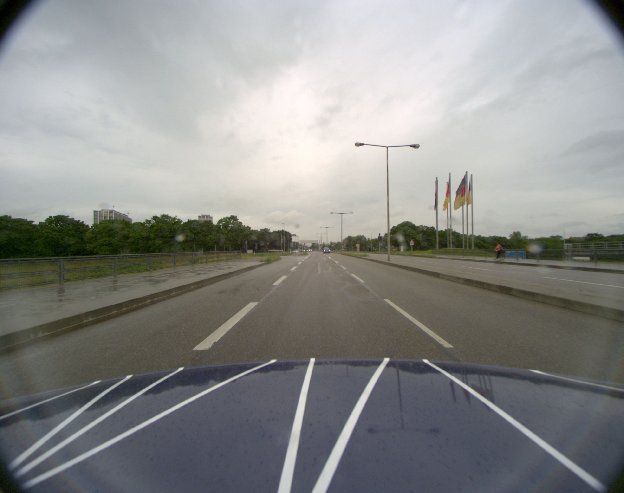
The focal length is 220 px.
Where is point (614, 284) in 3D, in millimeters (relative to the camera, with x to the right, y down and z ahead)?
(12452, 1458, 9067)

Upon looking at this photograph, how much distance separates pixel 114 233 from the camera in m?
57.8

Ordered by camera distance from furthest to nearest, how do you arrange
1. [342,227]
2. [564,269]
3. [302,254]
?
1. [342,227]
2. [302,254]
3. [564,269]

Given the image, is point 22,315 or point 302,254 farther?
point 302,254

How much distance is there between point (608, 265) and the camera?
16.2 m

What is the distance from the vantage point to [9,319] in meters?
4.85

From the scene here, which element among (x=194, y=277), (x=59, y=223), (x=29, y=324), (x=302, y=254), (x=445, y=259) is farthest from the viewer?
(x=59, y=223)

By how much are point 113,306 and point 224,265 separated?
43.3ft

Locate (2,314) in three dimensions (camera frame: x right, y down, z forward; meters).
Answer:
(-7.36, 1.56, 5.19)

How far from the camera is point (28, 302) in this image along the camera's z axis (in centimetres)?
629

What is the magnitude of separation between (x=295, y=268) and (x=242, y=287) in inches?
319

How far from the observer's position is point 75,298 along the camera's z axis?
6.84m

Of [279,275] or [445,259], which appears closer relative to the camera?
[279,275]

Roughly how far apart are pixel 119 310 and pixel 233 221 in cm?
5292

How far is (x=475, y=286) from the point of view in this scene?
293 inches

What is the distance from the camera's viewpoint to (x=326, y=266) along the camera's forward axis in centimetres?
1889

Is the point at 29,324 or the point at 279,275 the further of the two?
the point at 279,275

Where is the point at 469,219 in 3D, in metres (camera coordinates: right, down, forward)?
(37.12, -6.95, 52.17)

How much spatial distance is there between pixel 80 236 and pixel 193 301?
79.3m

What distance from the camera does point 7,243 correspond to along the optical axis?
5474 cm

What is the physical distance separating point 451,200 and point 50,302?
63.7 m

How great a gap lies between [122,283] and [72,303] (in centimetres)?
374

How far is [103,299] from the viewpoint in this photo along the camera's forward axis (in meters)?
6.77
